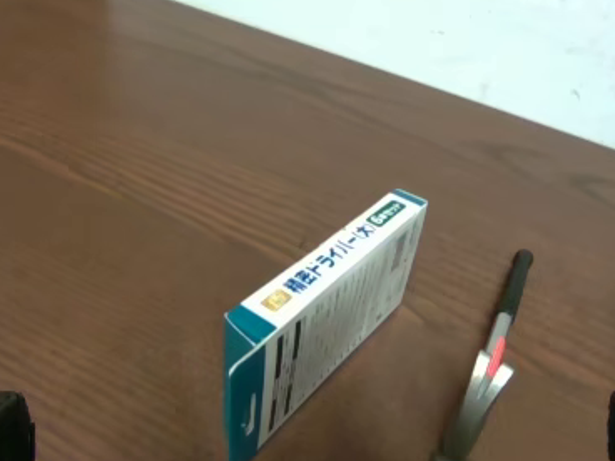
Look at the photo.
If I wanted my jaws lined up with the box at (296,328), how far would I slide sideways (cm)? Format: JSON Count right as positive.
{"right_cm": -1.7}
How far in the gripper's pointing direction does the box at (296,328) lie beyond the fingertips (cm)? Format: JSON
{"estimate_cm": 10.9}
